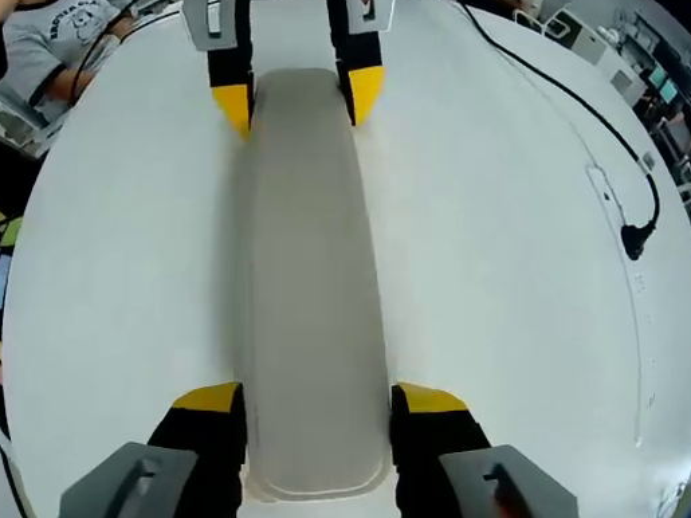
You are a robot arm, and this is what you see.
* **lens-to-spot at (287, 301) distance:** 10.3 cm
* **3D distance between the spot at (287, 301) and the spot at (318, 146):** 7.8 cm
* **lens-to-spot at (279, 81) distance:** 15.5 cm
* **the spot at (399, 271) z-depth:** 14.6 cm
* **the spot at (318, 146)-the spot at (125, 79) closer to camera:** The spot at (318, 146)
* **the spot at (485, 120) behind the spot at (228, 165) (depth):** 4.2 cm
